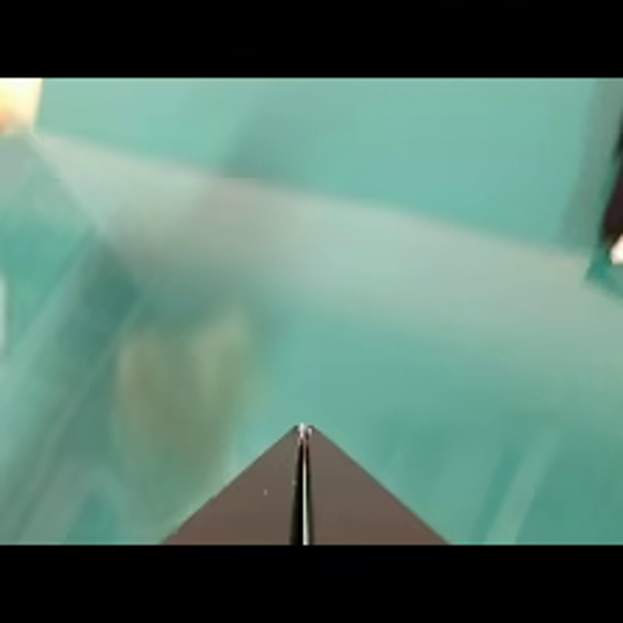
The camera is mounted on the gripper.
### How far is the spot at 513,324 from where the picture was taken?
About 23.9 inches from the camera.

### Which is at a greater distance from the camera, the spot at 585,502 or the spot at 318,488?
The spot at 585,502, I'd say.

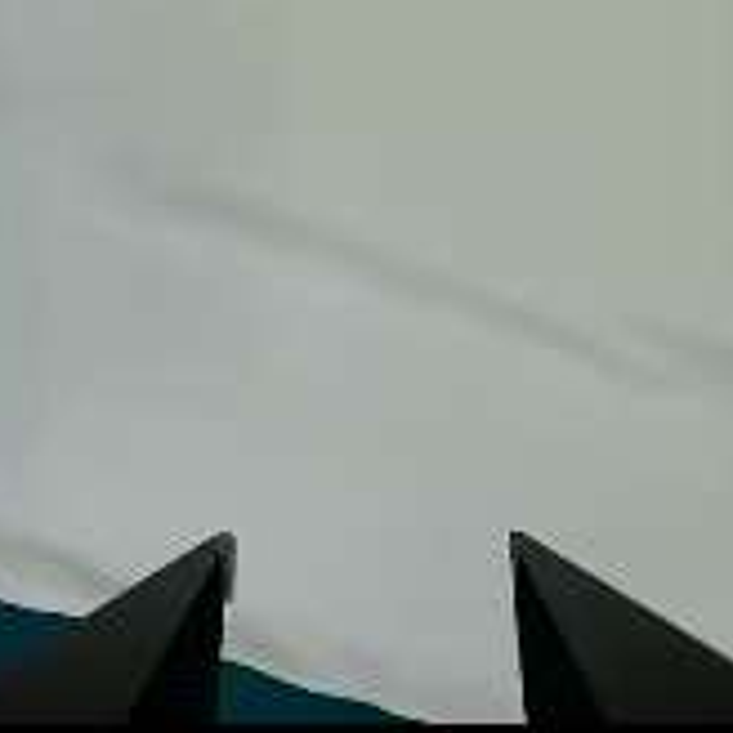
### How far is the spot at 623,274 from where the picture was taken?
About 12.1 inches from the camera.

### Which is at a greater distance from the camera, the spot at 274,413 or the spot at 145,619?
The spot at 274,413, I'd say.

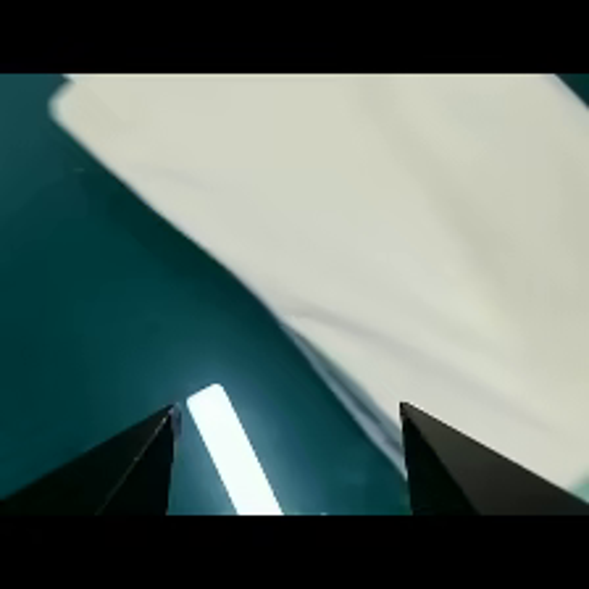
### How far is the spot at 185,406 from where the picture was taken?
About 15.5 inches from the camera.

